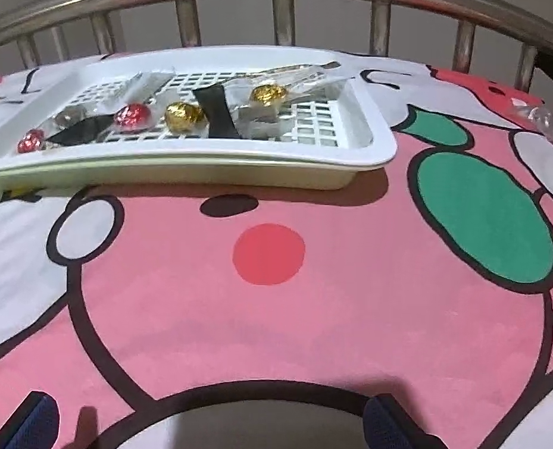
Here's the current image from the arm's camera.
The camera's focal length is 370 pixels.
What's the depth of the spot at (x=10, y=438) in this frame? No need to be exact. Don't use digits. -> sixty-two millimetres
In the actual world, the spot at (x=96, y=130) is how far from the spot at (x=339, y=341)? No need to be exact. Don't use digits. -> two hundred thirteen millimetres
Judging from the image, how far is the spot at (x=213, y=355) from the spot at (x=131, y=357)? No need to be exact. Don't use digits. -> thirty-four millimetres
How far does the camera sit from the spot at (x=96, y=130)? No need to be exact. Don't use digits. -> two hundred thirty-five millimetres
